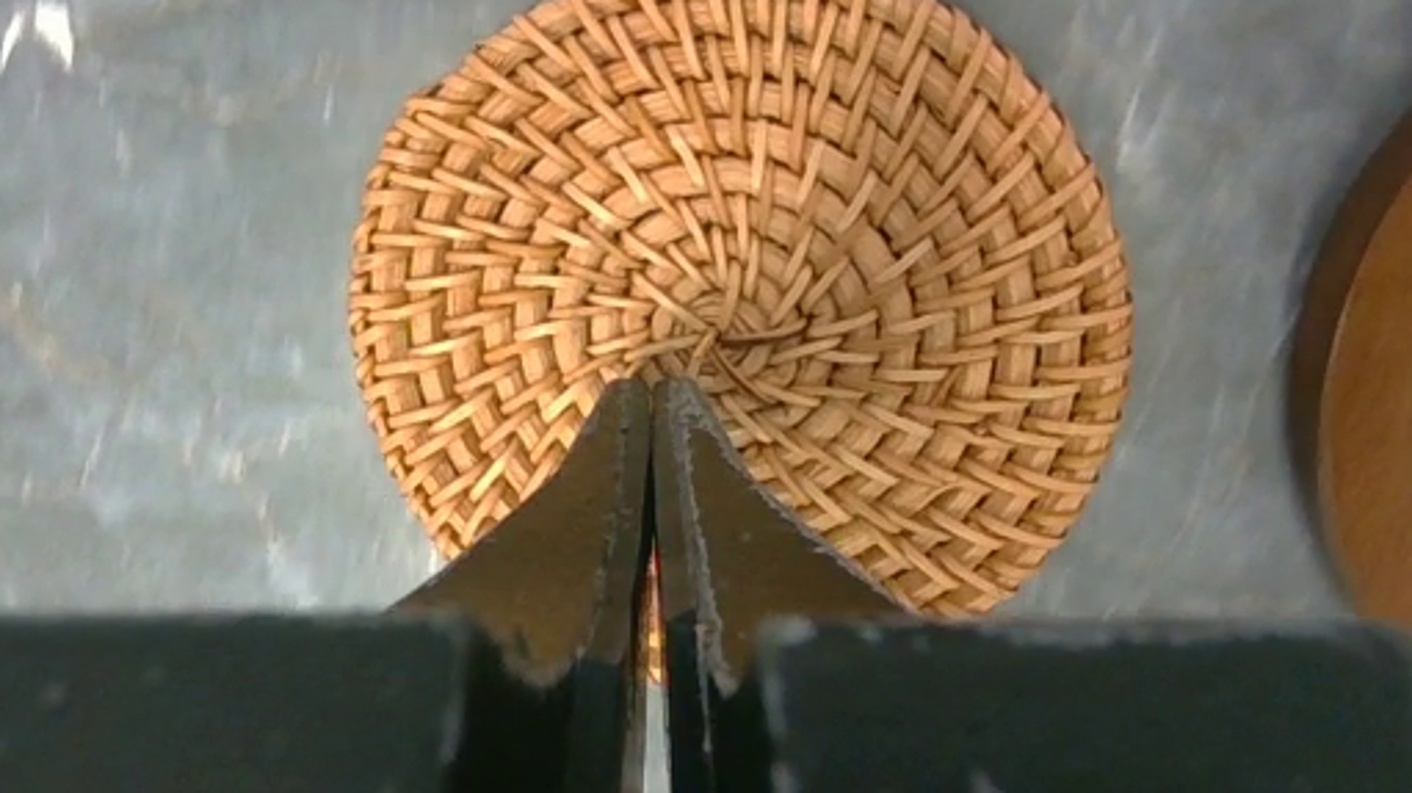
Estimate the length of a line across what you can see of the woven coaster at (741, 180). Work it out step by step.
Physical size ≈ 9.6 cm
Edge pixels: (362, 220), (1128, 313)
Size in pixels = √((1128 - 362)² + (313 - 220)²) = 772 px
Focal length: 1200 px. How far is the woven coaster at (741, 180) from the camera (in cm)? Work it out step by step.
Depth = focal length × physical size / size in pixels = 1200 × 9.6 / 772 = 14.9 cm
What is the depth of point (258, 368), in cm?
16.8
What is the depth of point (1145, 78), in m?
0.14
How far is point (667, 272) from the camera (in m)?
0.15
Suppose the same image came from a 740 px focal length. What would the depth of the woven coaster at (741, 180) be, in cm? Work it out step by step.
Depth = focal length × physical size / size in pixels = 740 × 9.6 / 772 = 9.2 cm
